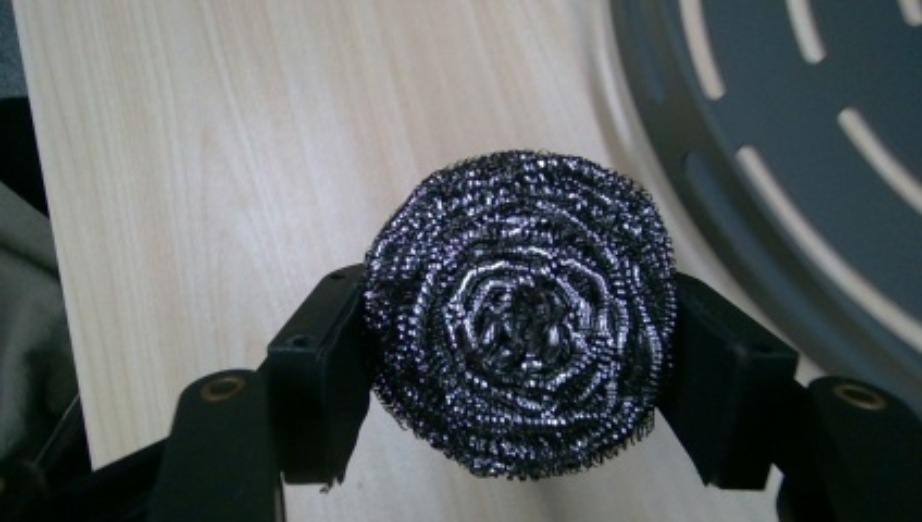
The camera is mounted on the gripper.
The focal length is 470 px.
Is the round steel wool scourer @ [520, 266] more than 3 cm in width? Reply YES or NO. YES
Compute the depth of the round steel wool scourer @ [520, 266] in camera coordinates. ~66 mm
